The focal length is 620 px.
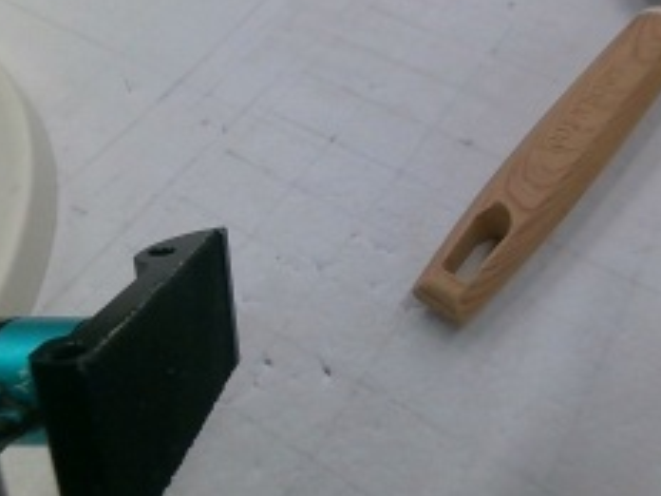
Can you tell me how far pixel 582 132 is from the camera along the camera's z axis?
15.7 cm

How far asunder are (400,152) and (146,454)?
0.123 meters

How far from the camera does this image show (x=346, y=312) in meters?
0.157

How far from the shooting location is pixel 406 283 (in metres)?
0.160

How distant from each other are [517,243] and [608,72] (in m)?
0.062

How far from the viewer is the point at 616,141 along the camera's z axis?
0.162m

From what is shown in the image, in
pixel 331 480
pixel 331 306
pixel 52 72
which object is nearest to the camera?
pixel 331 480

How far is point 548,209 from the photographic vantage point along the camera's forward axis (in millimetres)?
151

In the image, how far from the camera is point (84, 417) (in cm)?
7.1

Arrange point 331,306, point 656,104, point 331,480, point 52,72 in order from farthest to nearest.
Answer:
point 52,72, point 656,104, point 331,306, point 331,480

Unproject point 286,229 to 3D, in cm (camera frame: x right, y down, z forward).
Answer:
(-1.1, -0.5, 17.2)

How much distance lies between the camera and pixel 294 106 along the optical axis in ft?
0.644

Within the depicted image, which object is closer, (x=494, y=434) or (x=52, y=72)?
(x=494, y=434)

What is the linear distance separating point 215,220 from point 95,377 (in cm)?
10.7

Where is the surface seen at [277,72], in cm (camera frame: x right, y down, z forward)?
(-1.6, -5.7, 20.5)

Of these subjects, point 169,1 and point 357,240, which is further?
point 169,1

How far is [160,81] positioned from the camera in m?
0.207

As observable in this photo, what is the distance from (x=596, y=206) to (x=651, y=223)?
0.015 metres

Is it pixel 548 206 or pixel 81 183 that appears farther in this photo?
pixel 81 183

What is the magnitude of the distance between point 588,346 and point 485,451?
0.121 feet

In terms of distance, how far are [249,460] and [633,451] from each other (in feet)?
0.281

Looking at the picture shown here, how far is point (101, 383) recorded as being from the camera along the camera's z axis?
0.237ft

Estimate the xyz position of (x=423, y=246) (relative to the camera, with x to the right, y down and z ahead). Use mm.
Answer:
(25, 0, 165)
